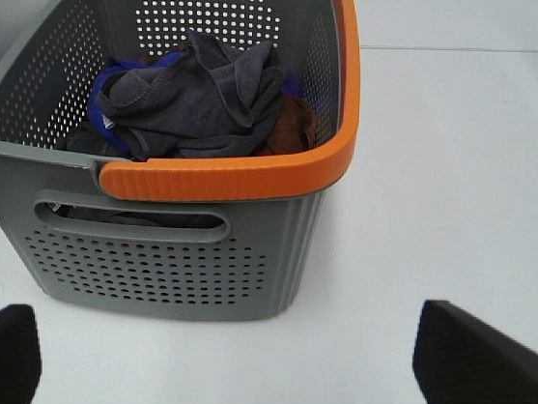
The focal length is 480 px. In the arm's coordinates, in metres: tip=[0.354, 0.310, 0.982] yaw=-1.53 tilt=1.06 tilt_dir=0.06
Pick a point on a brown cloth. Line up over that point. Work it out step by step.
Brown cloth: at (293, 126)
Going straight down, the gripper lands: below the picture
Gap right in the picture ≈ 0.061 m
Gap up in the picture ≈ 0.298 m
Picture right, in the arm's axes = (cos(yaw), sin(yaw)) = (cos(-1.53), sin(-1.53)) = (0.041, -0.999)
Picture up, in the arm's axes = (-sin(yaw), cos(yaw)) = (0.999, 0.041)
Move = gap right × picture right + gap up × picture up = 0.061 × (0.041, -0.999) + 0.298 × (0.999, 0.041) = (0.300, -0.049) m
Target = tip + move = (0.354, 0.310) + (0.300, -0.049) = (0.654, 0.261) m
Length of the move = √(0.300² + (-0.049)²) = 0.304 m
Lined up before the move (within 0.02 m)? 0.304 ≥ 0.02, so no
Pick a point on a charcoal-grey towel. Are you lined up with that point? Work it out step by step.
Charcoal-grey towel: at (200, 96)
Going straight down, the gripper lands: below the picture
Gap right in the picture ≈ -0.023 m
Gap up in the picture ≈ 0.280 m
Picture right, in the arm's axes = (cos(yaw), sin(yaw)) = (cos(-1.53), sin(-1.53)) = (0.041, -0.999)
Picture up, in the arm's axes = (-sin(yaw), cos(yaw)) = (0.999, 0.041)
Move = gap right × picture right + gap up × picture up = -0.023 × (0.041, -0.999) + 0.280 × (0.999, 0.041) = (0.279, 0.034) m
Target = tip + move = (0.354, 0.310) + (0.279, 0.034) = (0.633, 0.344) m
Length of the move = √(0.279² + 0.034²) = 0.281 m
Lined up (within 0.02 m)? 0.281 ≥ 0.02, so no
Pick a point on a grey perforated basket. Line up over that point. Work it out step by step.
Grey perforated basket: at (181, 261)
Going straight down, the gripper lands: below the picture
Gap right in the picture ≈ -0.033 m
Gap up in the picture ≈ 0.129 m
Picture right, in the arm's axes = (cos(yaw), sin(yaw)) = (cos(-1.53), sin(-1.53)) = (0.041, -0.999)
Picture up, in the arm's axes = (-sin(yaw), cos(yaw)) = (0.999, 0.041)
Move = gap right × picture right + gap up × picture up = -0.033 × (0.041, -0.999) + 0.129 × (0.999, 0.041) = (0.128, 0.038) m
Target = tip + move = (0.354, 0.310) + (0.128, 0.038) = (0.482, 0.348) m
Length of the move = √(0.128² + 0.038²) = 0.134 m
Lined up before the move (within 0.02 m)? 0.134 ≥ 0.02, so no
